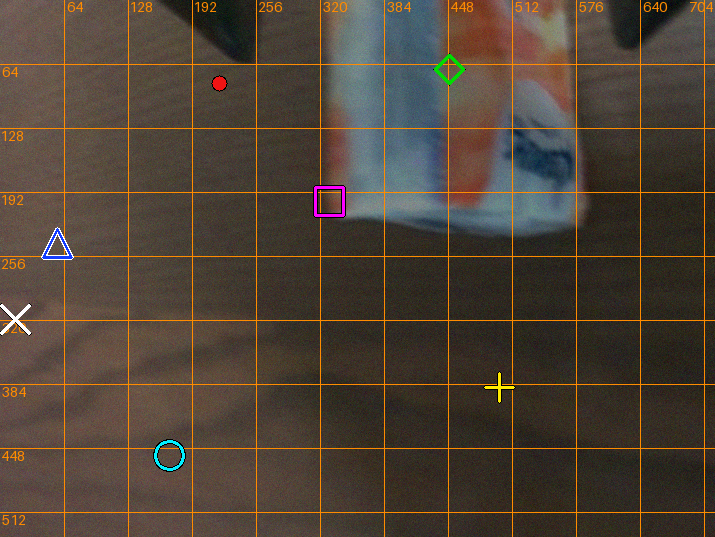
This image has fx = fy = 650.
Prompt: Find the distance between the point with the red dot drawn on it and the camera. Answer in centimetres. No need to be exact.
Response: 21 centimeters.

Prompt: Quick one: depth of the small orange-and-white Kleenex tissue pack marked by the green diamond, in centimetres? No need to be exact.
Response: 9 centimeters.

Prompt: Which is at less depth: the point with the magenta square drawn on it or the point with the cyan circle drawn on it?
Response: The point with the magenta square drawn on it.

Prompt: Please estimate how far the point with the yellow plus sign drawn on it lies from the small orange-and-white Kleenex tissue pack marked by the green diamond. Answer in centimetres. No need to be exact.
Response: 8 centimeters.

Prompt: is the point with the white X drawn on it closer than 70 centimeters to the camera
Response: Yes.

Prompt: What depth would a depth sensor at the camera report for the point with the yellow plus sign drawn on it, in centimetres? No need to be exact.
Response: 14 centimeters.

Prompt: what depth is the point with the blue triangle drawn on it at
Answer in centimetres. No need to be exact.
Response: 28 centimeters.

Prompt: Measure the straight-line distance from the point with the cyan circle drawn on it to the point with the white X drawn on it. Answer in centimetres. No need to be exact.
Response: 13 centimeters.

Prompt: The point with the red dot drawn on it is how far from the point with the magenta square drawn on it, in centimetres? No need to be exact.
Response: 6 centimeters.

